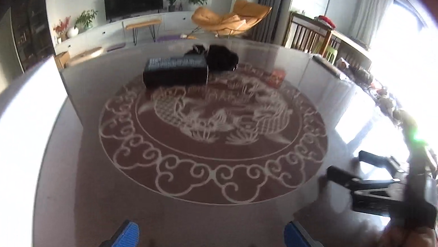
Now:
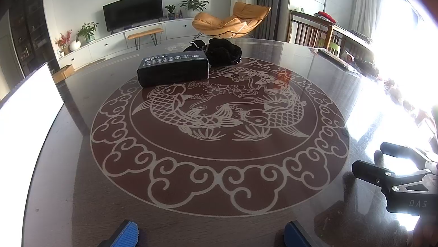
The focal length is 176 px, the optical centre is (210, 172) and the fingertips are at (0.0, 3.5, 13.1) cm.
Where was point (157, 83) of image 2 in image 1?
[160, 84]
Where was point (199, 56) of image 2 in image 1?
[200, 62]
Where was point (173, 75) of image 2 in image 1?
[175, 79]
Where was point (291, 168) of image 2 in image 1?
[272, 169]
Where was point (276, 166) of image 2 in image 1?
[259, 166]
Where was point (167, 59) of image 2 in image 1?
[171, 63]
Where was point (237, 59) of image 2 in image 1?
[233, 66]
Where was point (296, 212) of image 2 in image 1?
[274, 204]
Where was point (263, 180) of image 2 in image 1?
[248, 178]
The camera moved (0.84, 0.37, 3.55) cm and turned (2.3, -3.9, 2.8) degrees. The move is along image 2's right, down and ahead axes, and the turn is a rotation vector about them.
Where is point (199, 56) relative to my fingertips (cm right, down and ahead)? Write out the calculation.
In image 1: (200, 62)
Lens distortion: too large to triangulate
Depth by eye ~ 22.6 cm
Right of the camera ~ -1.6 cm
Down from the camera ~ -17.7 cm
From the fingertips = (right, down, depth) - fingertips = (-1.6, -17.7, 22.6) - (0.0, 3.5, 13.1) = (-1.6, -21.2, 9.5) cm
Between the fingers? no
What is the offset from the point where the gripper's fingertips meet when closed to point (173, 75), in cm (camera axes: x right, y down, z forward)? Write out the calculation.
In image 1: (175, 79)
Lens distortion: too large to triangulate
Depth by eye ~ 23.2 cm
Right of the camera ~ -5.5 cm
Down from the camera ~ -14.6 cm
From the fingertips = (right, down, depth) - fingertips = (-5.5, -14.6, 23.2) - (0.0, 3.5, 13.1) = (-5.5, -18.1, 10.1) cm
Between the fingers? no
